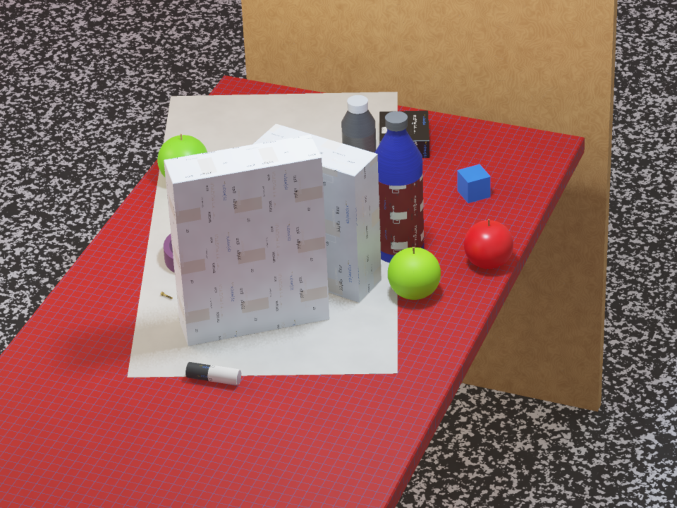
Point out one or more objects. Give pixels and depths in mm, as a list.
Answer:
- battery (213, 373): 2928 mm
- bottle (399, 189): 3066 mm

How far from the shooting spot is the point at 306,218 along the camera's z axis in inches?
115.64

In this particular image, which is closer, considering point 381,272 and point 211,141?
point 381,272

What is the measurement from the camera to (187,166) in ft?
9.461

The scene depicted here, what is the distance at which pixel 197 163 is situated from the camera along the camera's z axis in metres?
2.888

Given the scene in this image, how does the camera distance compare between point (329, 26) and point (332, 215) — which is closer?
point (332, 215)

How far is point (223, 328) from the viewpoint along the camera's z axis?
118.24 inches

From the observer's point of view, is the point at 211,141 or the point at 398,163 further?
the point at 211,141

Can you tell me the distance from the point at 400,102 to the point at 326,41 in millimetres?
153

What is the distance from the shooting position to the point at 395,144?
304.4 centimetres

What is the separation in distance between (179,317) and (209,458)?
0.931 feet

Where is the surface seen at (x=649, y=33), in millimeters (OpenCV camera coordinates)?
(662, -470, 4828)

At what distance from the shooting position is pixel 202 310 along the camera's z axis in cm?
297.7

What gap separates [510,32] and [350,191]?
23.79 inches

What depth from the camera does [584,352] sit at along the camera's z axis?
3.756m

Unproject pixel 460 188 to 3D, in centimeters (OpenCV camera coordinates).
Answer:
(17.6, -9.5, 326.4)

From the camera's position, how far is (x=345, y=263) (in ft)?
9.983

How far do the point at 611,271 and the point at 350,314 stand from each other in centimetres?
119.3
